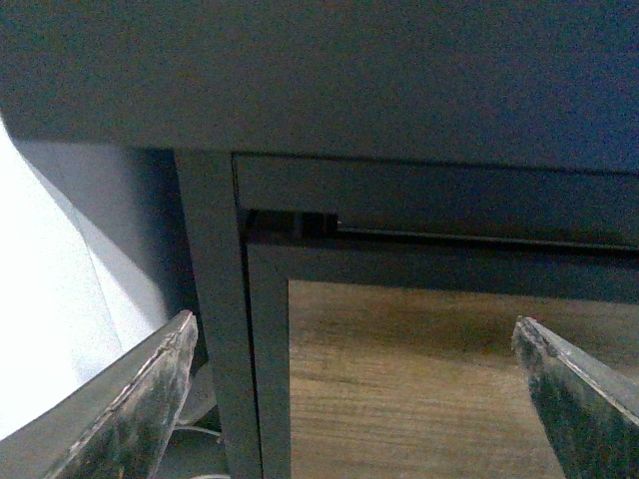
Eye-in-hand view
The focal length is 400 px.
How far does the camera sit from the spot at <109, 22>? 6 in
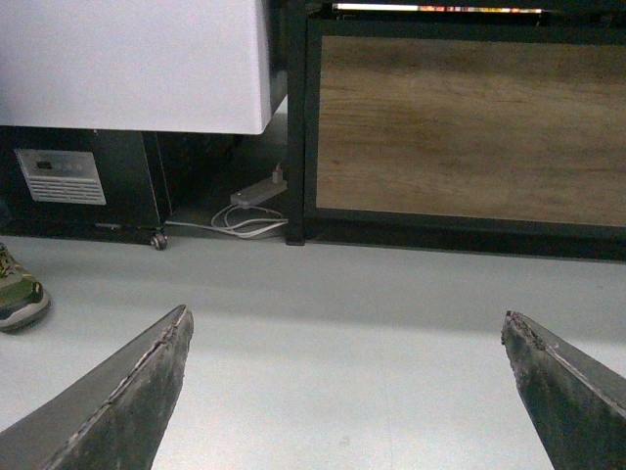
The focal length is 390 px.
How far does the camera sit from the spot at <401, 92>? 33 in
